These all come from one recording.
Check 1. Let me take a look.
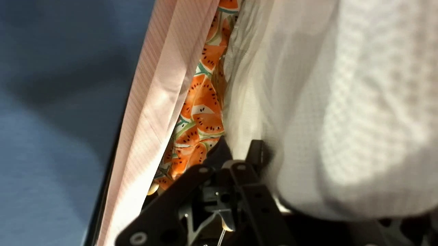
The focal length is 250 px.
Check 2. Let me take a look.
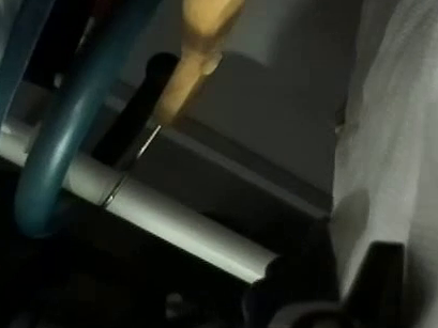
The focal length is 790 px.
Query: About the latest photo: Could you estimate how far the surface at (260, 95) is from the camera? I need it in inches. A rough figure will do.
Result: 27 in
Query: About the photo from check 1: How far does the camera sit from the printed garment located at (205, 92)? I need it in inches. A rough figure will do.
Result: 21 in
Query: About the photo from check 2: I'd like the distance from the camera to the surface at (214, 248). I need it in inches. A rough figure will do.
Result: 19 in
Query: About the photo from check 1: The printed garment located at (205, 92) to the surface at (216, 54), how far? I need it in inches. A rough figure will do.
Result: 3 in
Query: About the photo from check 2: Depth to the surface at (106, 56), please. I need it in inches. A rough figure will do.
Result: 12 in
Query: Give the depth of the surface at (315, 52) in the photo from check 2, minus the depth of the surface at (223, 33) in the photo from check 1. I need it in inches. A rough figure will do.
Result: 7 in
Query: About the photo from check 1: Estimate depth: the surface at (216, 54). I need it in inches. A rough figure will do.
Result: 19 in
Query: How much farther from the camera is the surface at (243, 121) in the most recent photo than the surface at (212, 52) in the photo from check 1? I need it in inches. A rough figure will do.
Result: 9 in
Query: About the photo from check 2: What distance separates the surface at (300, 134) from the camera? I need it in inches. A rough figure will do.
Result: 28 in
